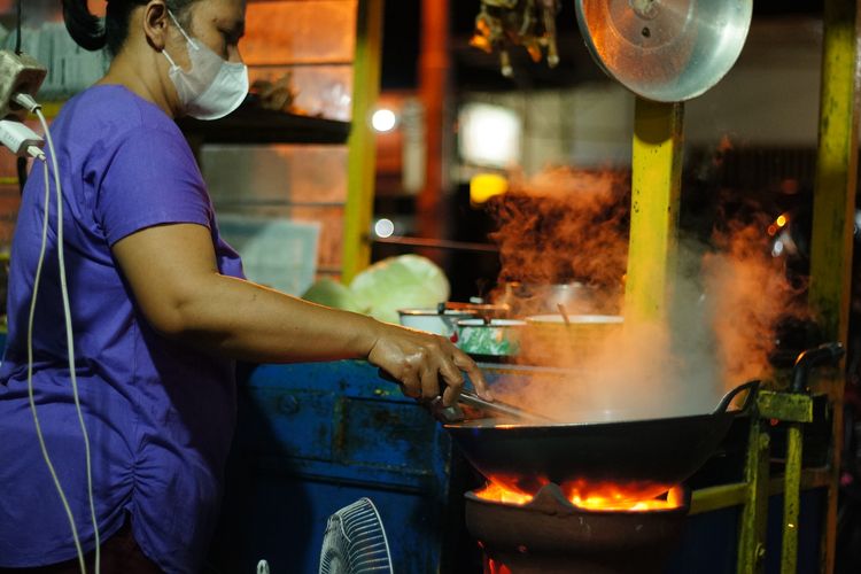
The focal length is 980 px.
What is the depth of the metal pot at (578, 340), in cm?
299.2
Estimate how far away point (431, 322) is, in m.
3.361
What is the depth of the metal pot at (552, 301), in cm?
349.8
